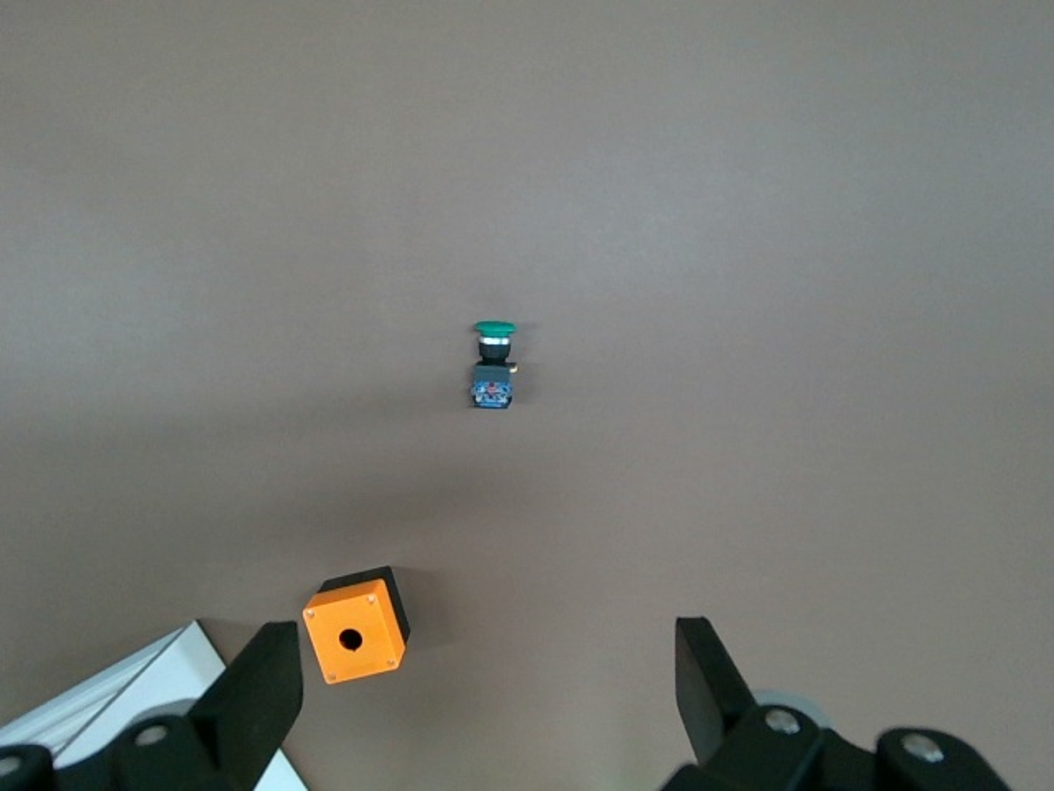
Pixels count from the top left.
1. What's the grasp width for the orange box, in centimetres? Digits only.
9.0
